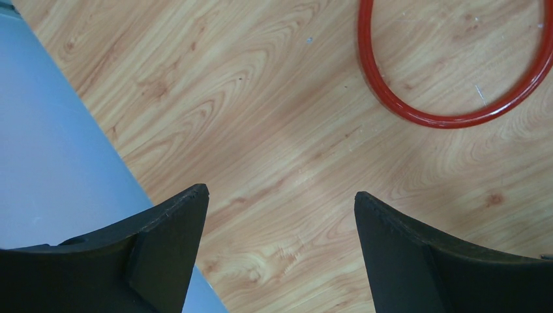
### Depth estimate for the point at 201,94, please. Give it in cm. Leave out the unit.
33

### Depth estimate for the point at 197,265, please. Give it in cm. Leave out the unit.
38

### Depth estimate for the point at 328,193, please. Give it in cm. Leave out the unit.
32

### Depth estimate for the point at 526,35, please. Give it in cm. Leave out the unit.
25

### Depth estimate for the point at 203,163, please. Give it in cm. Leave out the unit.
35

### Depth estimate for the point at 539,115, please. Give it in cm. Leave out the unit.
26

